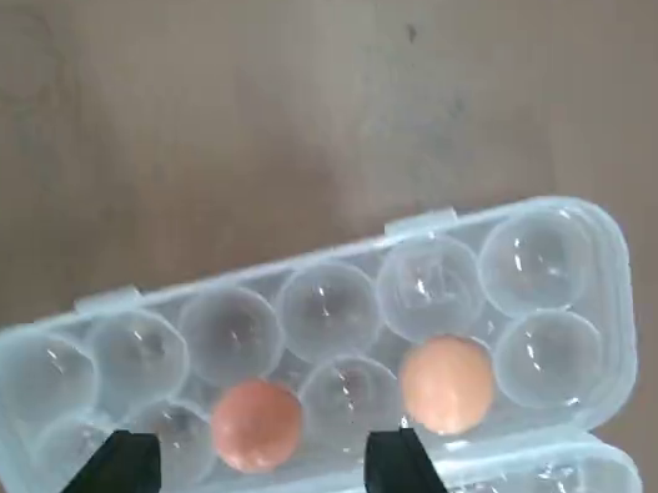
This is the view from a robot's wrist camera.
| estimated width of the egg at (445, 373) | 1.6 in |
